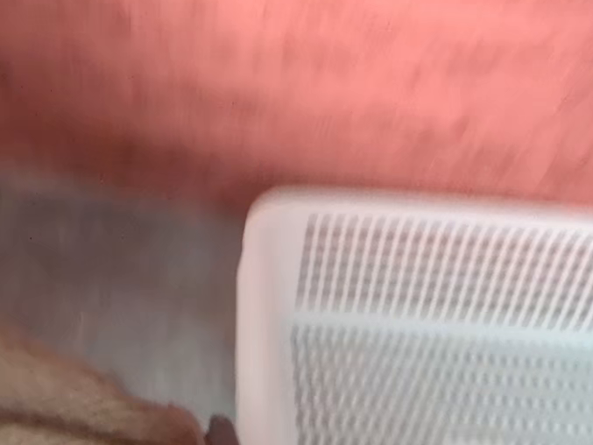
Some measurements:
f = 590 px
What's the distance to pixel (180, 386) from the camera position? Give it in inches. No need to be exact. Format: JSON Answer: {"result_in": 19}
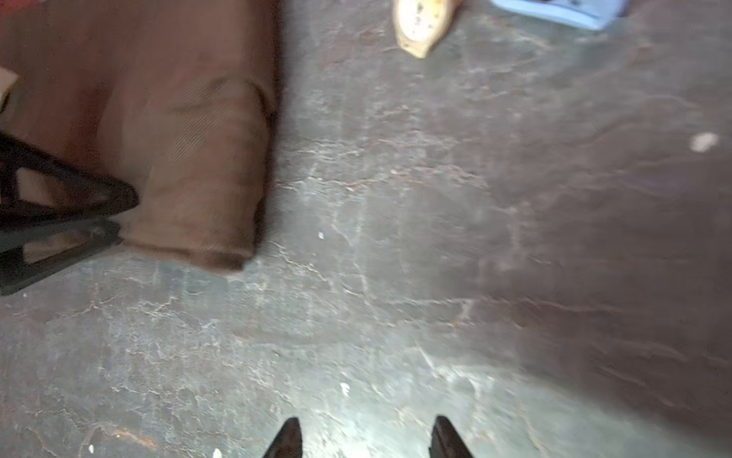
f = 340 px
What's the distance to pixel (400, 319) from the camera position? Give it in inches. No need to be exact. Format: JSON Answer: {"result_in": 7}
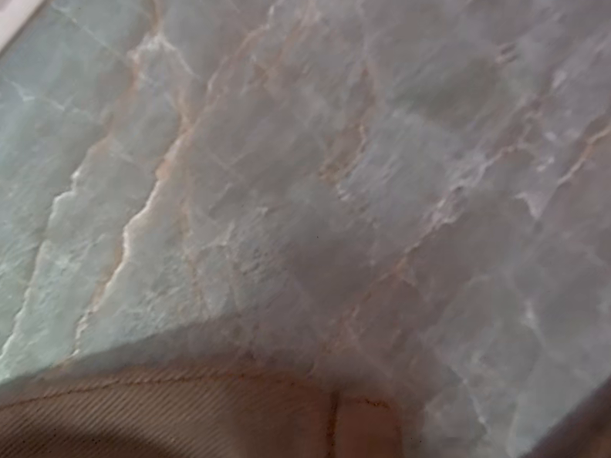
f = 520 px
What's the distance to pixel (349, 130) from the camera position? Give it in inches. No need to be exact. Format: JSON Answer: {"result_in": 5}
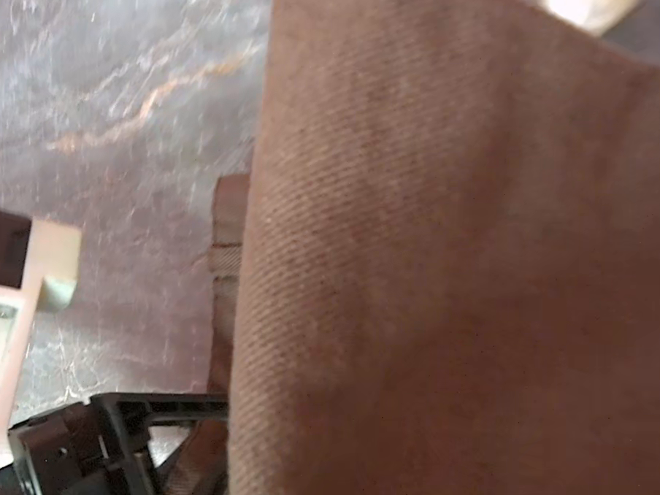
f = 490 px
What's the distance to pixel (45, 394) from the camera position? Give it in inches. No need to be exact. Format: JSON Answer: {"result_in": 12}
